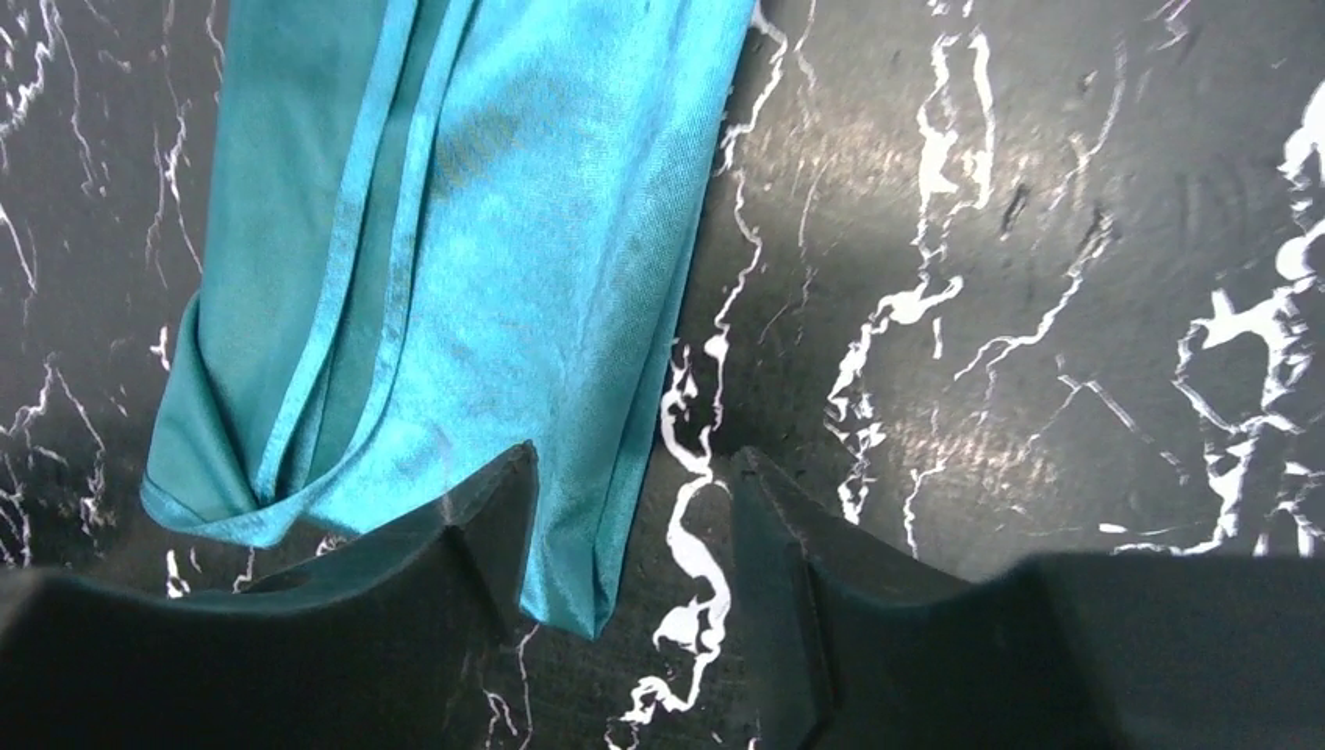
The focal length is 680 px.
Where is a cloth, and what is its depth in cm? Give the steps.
Location: (466, 139)
Edge pixels: (210, 212), (676, 320)
Size in the image = √((676 − 210)² + (320 − 212)²) = 478 px
Actual size ≈ 15.9 cm
Depth = focal length × actual size / size in the image = 680 × 15.9 / 478 = 22.6 cm
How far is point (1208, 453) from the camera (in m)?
0.183
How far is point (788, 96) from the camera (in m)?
0.189
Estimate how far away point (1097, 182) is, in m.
0.175
